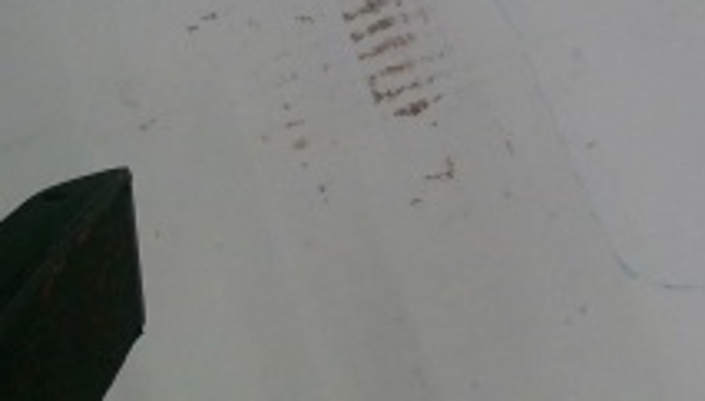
**Where along the depth axis is the spot at pixel (233, 164), counting from the camera, in cm? Just the number.**
31.8

**Assess if the spot at pixel (21, 323) is at a larger distance from the camera than the spot at pixel (402, 372). (yes/no)**
No

**How far is the spot at pixel (153, 28) away from the spot at pixel (233, 164), in cm? Just the number.**
7.7

